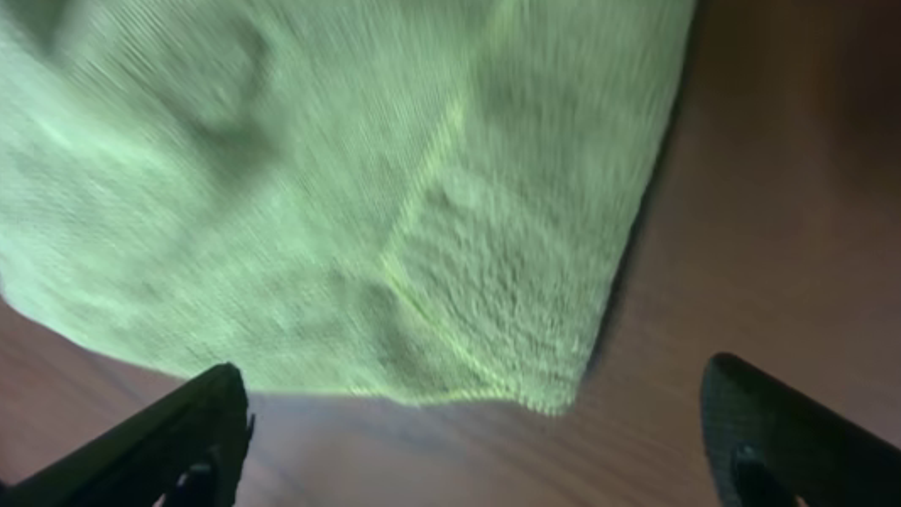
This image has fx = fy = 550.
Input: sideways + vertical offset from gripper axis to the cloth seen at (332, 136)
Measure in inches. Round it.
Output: Shift 1 in left and 1 in up.
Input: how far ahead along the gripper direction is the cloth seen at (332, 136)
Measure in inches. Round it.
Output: Close to 3 in.
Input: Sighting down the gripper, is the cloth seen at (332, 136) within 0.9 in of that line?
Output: No.
